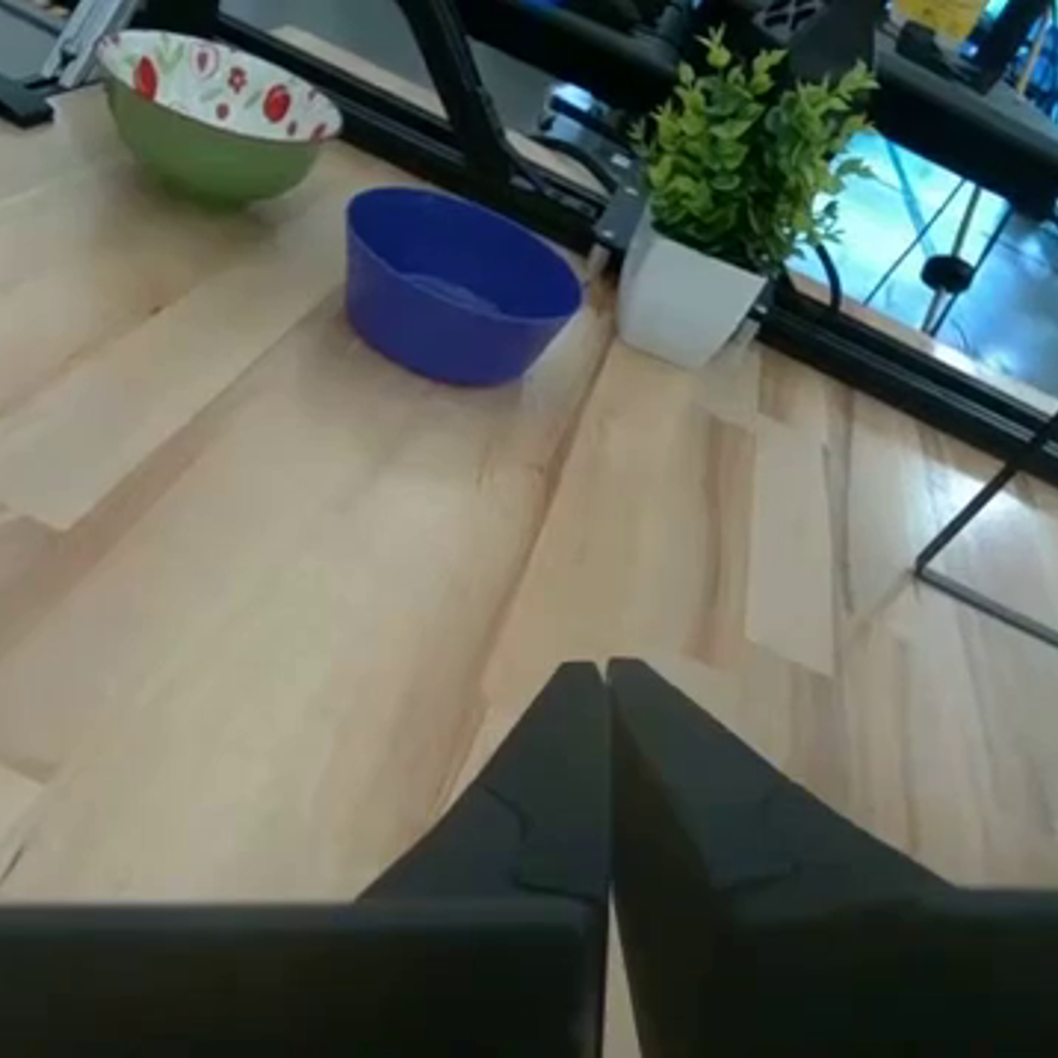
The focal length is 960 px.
How far does the camera sit from the blue bowl, in inches?
I'd say 19.9 in.

The blue bowl width, in inches?
I'd put it at 3.9 in.

